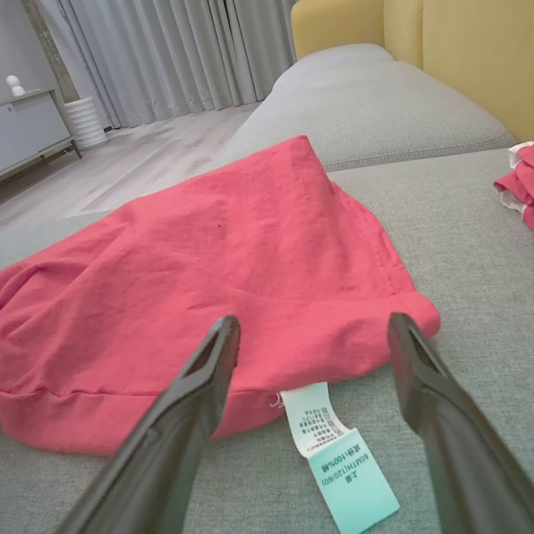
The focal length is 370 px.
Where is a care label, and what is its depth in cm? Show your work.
Position in the image: (358, 495)
Edge pixels: (311, 467), (363, 440)
Apparent size = √((363 − 311)² + (467 − 440)²) = 59 px
Real size ≈ 2.4 cm
Depth = focal length × real size ÷ apparent size = 370 × 2.4 ÷ 59 = 15.1 cm
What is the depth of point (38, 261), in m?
0.238
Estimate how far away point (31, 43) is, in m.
2.702
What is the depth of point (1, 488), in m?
0.176
